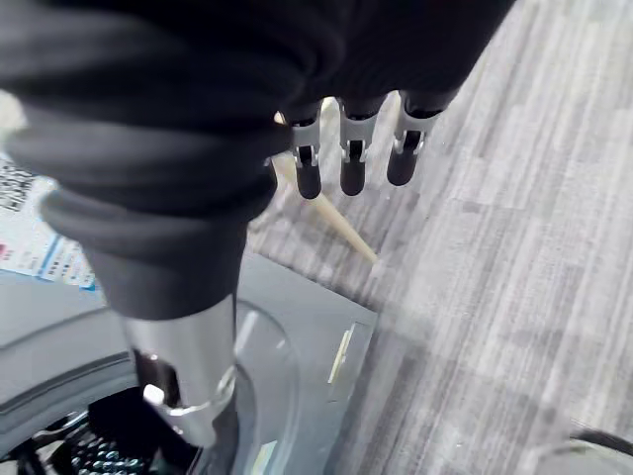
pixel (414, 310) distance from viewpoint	0.621 m
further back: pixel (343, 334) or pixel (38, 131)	Pixel (343, 334)
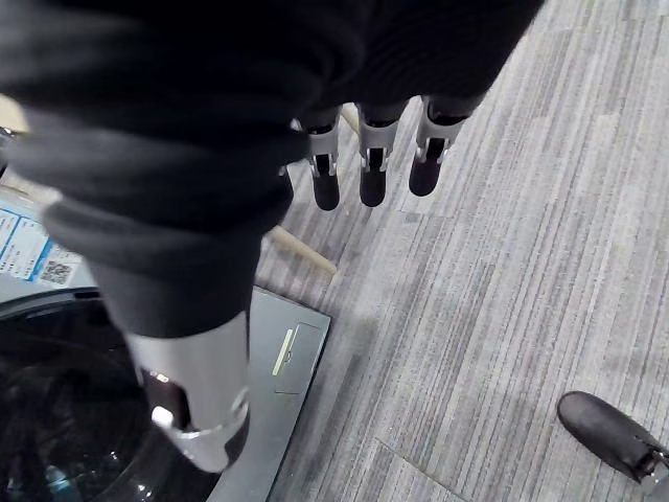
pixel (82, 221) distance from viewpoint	0.053 m
